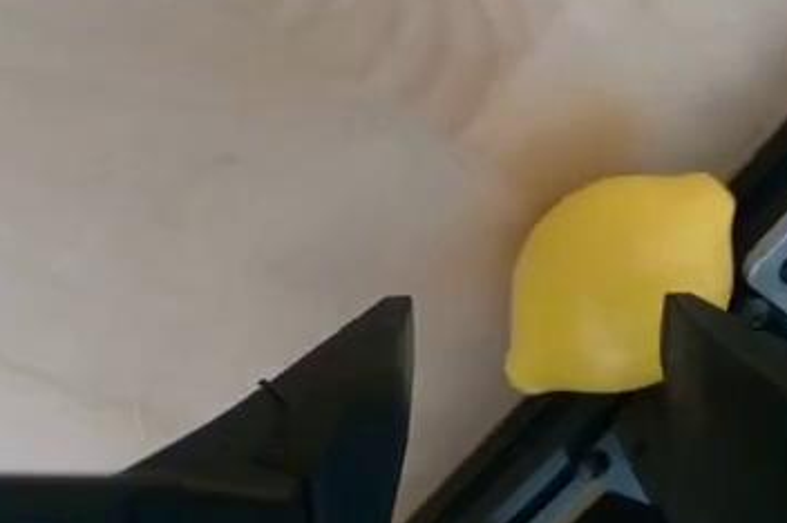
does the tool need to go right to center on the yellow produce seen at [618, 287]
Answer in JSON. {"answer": true}
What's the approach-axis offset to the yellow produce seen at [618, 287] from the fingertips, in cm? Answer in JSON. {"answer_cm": 3.7}
